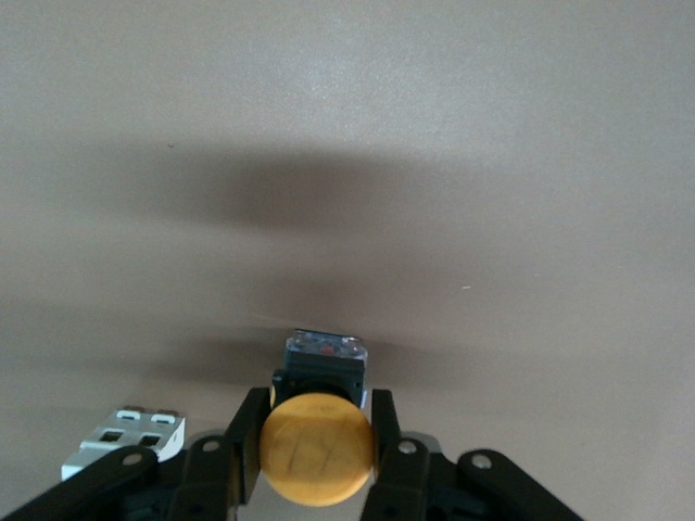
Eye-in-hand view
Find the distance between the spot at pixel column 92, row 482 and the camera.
10.1 cm.

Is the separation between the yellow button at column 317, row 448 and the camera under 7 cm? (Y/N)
N.

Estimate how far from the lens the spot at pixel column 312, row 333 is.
19.8 cm.

